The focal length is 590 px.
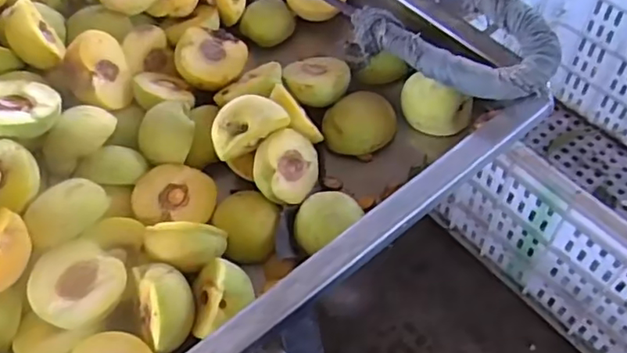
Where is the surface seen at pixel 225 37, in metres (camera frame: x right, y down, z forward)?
(-0.082, -0.129, 0.548)

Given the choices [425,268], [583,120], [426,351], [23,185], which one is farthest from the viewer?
[583,120]

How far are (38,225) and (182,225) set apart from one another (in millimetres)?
97

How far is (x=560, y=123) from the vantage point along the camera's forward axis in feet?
3.35

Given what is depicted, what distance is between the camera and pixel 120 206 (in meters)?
0.45

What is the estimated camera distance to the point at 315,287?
1.231ft

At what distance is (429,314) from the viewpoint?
0.84 metres

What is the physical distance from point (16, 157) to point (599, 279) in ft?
2.06

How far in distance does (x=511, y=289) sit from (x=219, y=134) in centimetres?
60.0

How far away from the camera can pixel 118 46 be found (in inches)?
20.04

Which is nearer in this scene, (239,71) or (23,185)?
(23,185)

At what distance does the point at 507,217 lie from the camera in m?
0.77

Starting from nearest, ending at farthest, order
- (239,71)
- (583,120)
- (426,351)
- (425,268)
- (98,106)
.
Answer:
(98,106) → (239,71) → (426,351) → (425,268) → (583,120)

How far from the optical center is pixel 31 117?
0.42 metres

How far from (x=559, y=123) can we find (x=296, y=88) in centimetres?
68.5

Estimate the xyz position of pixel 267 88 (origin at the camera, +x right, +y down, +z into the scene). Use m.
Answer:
(-0.038, -0.072, 0.484)

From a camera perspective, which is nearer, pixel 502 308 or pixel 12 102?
pixel 12 102

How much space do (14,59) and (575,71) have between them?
858 millimetres

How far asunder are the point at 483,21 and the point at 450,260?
0.47m

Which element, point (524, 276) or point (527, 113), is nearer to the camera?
point (527, 113)

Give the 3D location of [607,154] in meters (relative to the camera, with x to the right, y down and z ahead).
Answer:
(0.500, -0.037, 0.991)

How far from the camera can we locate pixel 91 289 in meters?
0.39

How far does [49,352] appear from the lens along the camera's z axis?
38.3 cm
